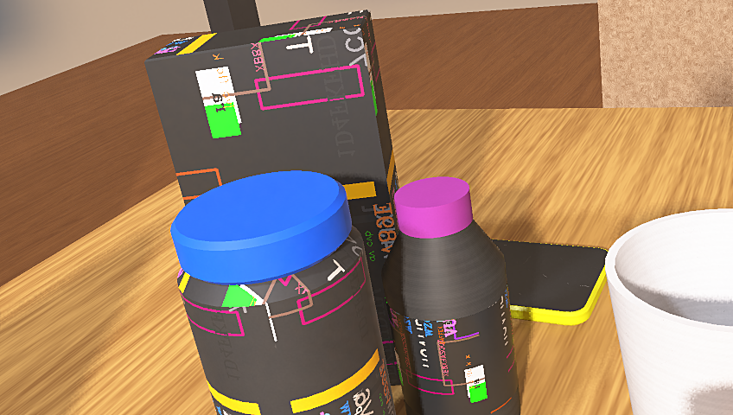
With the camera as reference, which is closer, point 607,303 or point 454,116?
point 607,303

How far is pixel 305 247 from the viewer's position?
0.771 ft

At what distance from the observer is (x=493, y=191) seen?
56.7 cm

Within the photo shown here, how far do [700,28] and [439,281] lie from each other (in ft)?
6.00

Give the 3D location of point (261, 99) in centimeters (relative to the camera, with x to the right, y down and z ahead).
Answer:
(-4.3, -4.5, 32.2)

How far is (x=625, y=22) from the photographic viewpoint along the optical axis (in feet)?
6.45

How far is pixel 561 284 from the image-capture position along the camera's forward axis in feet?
1.38

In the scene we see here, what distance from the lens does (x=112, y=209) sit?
8.598ft

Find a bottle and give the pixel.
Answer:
(449, 306)

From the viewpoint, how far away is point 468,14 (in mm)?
4676

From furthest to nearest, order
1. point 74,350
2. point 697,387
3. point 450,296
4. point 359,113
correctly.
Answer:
point 74,350
point 359,113
point 450,296
point 697,387

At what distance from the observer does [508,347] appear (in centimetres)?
32.2

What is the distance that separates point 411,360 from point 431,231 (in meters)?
0.06

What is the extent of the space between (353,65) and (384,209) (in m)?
0.07

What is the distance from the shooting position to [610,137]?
0.63 metres

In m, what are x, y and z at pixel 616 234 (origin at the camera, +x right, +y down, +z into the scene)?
(0.153, 0.017, 0.477)

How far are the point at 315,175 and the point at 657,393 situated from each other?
0.13 metres

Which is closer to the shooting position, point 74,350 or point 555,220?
point 74,350
